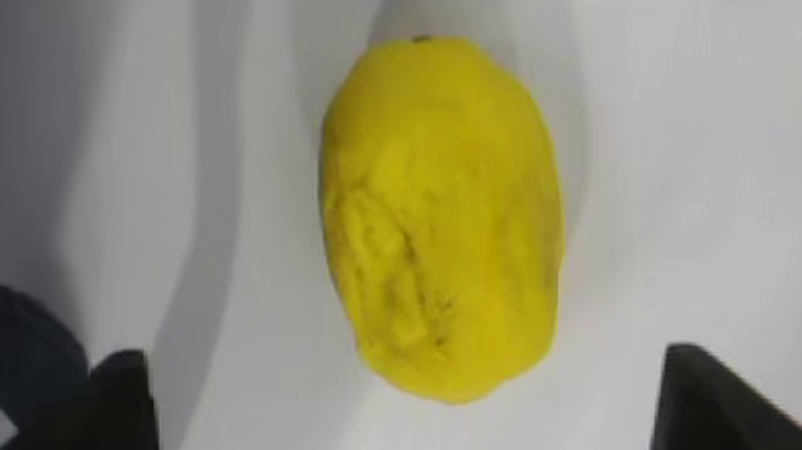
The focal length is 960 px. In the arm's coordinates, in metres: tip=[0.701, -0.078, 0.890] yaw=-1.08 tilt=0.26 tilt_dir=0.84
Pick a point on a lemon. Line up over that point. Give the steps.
Lemon: at (443, 219)
Where the gripper would land: (423, 290)
Error right in the image ≈ 0.004 m
Error up in the image ≈ 0.014 m
Image right, in the arm's axes = (cos(yaw), sin(yaw)) = (cos(-1.08), sin(-1.08)) = (0.471, -0.882)
Image up, in the arm's axes = (-sin(yaw), cos(yaw)) = (0.882, 0.471)
Move = error right × image right + error up × image up = 0.004 × (0.471, -0.882) + 0.014 × (0.882, 0.471) = (0.014, 0.003) m
Target = tip + move = (0.701, -0.078) + (0.014, 0.003) = (0.715, -0.075) m
Length of the move = √(0.014² + 0.003²) = 0.014 m
Already lined up (within 0.02 m)? 0.014 < 0.02, so yes
